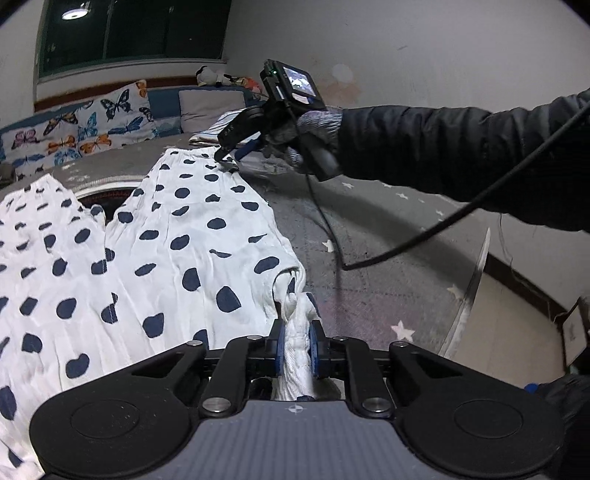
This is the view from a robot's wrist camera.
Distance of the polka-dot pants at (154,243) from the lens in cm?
24.1cm
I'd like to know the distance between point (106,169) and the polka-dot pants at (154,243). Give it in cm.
27.8cm
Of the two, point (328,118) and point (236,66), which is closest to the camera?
point (328,118)
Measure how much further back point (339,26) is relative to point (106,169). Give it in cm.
118.0cm
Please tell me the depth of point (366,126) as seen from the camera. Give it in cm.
29.9cm
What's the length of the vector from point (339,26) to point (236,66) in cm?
132.8cm
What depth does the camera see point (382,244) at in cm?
31.2cm
